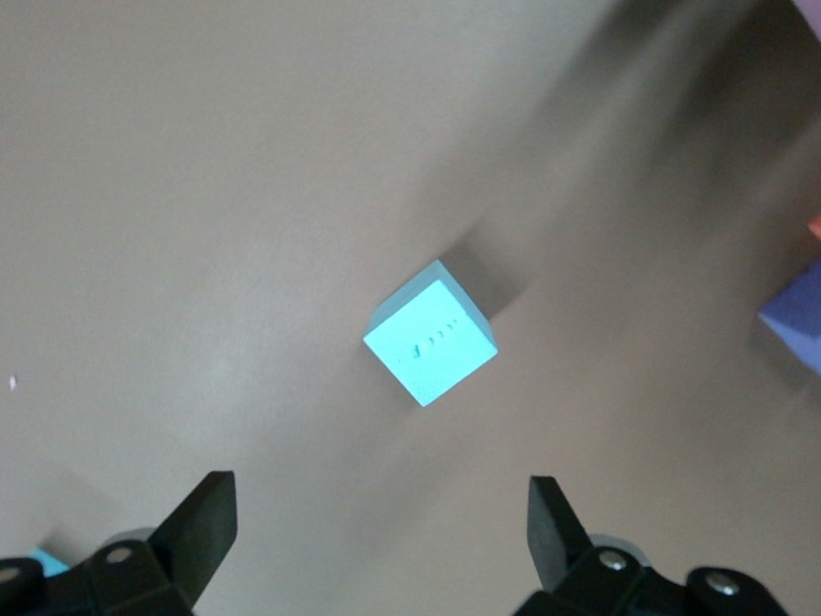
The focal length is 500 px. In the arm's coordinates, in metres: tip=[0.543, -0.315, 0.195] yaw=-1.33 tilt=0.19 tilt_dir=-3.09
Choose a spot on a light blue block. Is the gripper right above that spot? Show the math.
Light blue block: pixel (430, 334)
Where the gripper would land: (405, 352)
Offset right in the picture ≈ 0.015 m
Offset up in the picture ≈ 0.012 m
Picture right, in the arm's axes = (cos(yaw), sin(yaw)) = (cos(-1.33), sin(-1.33)) = (0.238, -0.971)
Picture up, in the arm's axes = (-sin(yaw), cos(yaw)) = (0.971, 0.238)
Move = offset right × picture right + offset up × picture up = 0.015 × (0.238, -0.971) + 0.012 × (0.971, 0.238) = (0.015, -0.012) m
New position = tip + move = (0.543, -0.315) + (0.015, -0.012) = (0.558, -0.327) m
Distance to move = √(0.015² + (-0.012)²) = 0.019 m
Lined up (within 0.02 m)? 0.019 < 0.02, so yes
